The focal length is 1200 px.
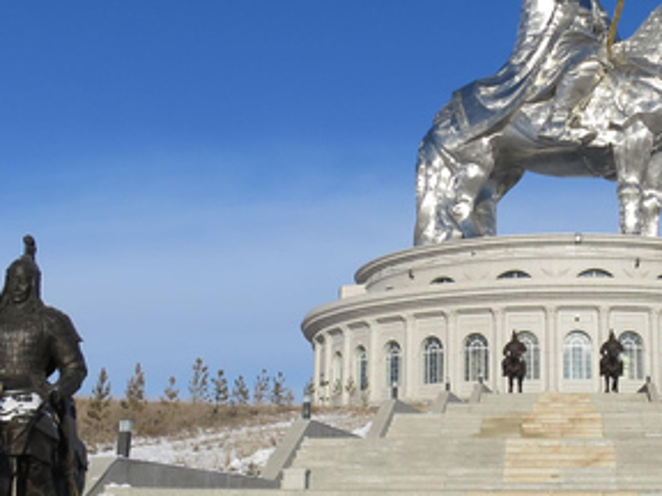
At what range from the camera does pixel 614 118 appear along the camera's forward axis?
40.3 metres

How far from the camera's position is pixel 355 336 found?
44.3 metres

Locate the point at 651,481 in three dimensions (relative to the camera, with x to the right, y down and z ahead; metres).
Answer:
(4.82, 3.51, 17.70)

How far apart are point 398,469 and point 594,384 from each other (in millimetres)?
19974

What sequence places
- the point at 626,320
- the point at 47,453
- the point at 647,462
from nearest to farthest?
the point at 47,453, the point at 647,462, the point at 626,320

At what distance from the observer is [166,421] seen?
32102 mm

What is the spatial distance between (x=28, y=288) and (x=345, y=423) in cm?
2234

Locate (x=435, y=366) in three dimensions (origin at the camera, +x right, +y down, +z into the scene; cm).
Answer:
(365, 407, 4136)

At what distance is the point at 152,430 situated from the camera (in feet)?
99.4

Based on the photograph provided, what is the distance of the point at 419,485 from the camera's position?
17.6 m

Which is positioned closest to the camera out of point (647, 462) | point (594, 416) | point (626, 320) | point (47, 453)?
point (47, 453)

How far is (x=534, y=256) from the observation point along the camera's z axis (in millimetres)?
39859

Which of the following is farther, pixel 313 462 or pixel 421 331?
pixel 421 331

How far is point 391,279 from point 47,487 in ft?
113

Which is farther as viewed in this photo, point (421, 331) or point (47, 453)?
point (421, 331)

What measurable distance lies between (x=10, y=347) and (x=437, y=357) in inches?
1266

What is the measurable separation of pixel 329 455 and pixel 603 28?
24.8 m

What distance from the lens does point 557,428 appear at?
2371 centimetres

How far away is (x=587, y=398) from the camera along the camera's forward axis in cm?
2682

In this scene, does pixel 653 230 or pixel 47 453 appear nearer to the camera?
pixel 47 453

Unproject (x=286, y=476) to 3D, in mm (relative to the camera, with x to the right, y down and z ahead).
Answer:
(-641, 3498, 18803)

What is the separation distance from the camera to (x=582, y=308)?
39097mm

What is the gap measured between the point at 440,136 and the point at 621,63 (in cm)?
690
